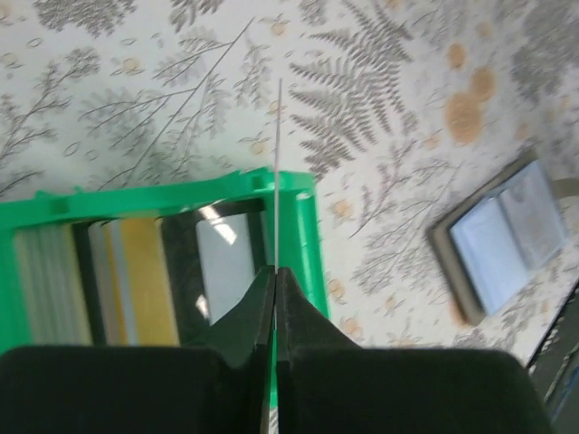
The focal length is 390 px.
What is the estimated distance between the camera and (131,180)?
0.802 ft

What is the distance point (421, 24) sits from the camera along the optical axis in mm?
335

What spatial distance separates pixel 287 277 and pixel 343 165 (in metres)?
0.196

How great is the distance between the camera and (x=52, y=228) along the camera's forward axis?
0.185m

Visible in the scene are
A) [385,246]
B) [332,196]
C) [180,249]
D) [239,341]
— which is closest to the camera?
[239,341]

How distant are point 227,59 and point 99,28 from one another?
0.081 meters

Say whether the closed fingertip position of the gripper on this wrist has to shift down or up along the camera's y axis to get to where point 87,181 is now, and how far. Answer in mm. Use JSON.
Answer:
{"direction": "up", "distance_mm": 42}

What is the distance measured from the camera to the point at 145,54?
0.247 metres

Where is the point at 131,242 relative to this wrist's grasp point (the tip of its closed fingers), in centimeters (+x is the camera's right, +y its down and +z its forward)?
(-8.4, -0.6, 6.8)

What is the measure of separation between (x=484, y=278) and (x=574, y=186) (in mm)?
148

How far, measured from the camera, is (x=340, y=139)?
305mm

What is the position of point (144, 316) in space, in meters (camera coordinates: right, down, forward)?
(-0.083, 0.057, 0.220)

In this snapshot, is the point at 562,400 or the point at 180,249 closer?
the point at 180,249

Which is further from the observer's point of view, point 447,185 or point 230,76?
point 447,185

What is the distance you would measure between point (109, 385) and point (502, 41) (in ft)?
1.468

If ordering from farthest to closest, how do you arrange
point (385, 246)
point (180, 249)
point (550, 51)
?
point (550, 51), point (385, 246), point (180, 249)

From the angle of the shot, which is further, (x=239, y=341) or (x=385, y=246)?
(x=385, y=246)

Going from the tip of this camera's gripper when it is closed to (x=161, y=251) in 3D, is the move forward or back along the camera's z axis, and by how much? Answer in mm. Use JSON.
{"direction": "forward", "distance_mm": 81}

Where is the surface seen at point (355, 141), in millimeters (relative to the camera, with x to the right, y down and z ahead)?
(52, -60, 310)

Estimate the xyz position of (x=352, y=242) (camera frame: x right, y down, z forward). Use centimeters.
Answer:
(5.0, 2.1, 31.0)

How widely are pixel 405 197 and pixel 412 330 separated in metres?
0.115

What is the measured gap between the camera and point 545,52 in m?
0.400

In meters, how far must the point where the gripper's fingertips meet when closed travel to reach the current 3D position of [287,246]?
0.112

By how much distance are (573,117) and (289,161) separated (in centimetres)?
33.8

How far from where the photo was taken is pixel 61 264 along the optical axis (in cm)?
18.8

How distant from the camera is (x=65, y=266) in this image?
190 mm

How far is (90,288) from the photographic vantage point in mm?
198
